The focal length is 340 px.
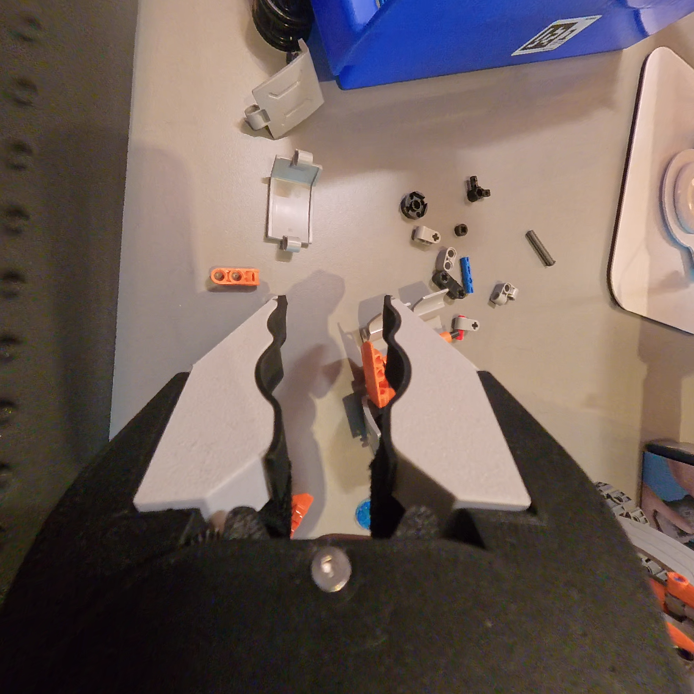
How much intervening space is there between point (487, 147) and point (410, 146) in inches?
2.45

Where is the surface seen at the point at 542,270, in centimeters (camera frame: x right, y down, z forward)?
(14.4, -5.8, 25.6)

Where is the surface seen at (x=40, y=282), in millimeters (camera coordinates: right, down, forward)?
(-116, -25, 124)

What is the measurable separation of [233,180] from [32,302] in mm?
101

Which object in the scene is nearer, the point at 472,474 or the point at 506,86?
the point at 472,474

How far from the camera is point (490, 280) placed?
0.777ft

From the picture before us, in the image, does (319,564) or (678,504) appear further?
(678,504)

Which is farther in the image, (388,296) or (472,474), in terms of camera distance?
(388,296)

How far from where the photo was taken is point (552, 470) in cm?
7.1

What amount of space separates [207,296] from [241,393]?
0.099m

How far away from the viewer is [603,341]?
0.288 metres

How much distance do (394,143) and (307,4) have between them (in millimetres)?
78

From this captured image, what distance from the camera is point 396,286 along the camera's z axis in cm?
20.8

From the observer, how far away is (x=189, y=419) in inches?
3.04

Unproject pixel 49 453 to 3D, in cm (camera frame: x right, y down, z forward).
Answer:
(-11.5, 4.1, 12.9)

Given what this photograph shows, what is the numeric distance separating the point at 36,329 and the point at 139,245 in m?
0.053

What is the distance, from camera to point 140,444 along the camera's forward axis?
71 millimetres

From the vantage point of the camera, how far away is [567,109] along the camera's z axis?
0.833 feet

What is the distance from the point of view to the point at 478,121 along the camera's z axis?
22.3 cm

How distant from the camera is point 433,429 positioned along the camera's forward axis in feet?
0.254

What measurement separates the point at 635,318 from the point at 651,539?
183 millimetres

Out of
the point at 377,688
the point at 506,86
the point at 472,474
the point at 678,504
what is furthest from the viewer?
the point at 678,504

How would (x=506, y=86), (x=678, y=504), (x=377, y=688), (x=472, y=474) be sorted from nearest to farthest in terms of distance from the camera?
(x=377, y=688) < (x=472, y=474) < (x=506, y=86) < (x=678, y=504)
